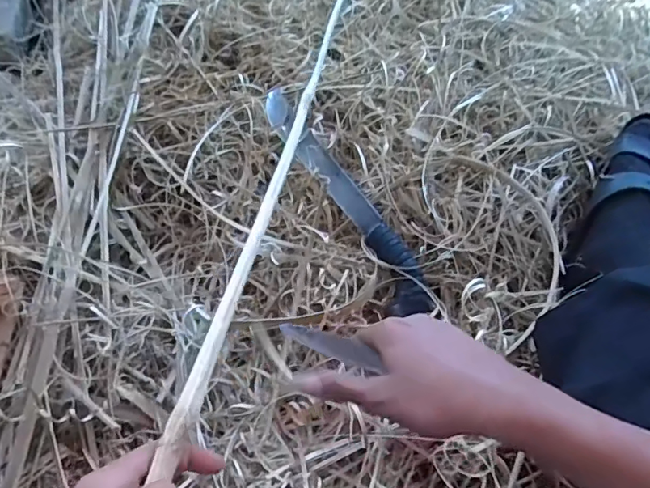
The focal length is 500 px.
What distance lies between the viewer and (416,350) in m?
0.315

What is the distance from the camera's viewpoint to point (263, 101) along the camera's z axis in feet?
2.385

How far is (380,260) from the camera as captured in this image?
592mm

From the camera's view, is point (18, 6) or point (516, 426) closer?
point (516, 426)

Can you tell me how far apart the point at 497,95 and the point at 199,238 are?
45.5cm

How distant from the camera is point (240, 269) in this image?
14.66 inches

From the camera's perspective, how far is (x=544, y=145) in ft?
2.202

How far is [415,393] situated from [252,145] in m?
0.492

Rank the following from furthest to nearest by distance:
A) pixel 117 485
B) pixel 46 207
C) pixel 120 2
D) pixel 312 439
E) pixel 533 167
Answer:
1. pixel 120 2
2. pixel 46 207
3. pixel 533 167
4. pixel 312 439
5. pixel 117 485

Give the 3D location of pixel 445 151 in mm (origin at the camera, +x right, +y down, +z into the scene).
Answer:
(162, -124, 678)

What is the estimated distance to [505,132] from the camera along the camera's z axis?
2.189 ft

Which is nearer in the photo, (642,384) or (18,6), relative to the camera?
(642,384)

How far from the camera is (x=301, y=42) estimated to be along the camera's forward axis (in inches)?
30.02

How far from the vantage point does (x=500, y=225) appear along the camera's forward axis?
62.7cm

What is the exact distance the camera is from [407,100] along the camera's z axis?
0.689 m

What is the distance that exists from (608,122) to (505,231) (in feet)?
0.713

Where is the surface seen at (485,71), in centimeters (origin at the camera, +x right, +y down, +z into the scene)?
(22.4, -24.0, 69.9)

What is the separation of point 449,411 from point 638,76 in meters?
0.690

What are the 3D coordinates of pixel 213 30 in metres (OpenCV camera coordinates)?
(-0.176, -0.338, 0.794)

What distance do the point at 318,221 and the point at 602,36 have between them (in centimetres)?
51.0

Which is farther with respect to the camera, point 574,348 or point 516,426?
point 574,348

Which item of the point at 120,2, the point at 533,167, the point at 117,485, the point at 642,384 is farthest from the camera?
the point at 120,2

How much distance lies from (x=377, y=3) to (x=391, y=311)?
50.0 centimetres
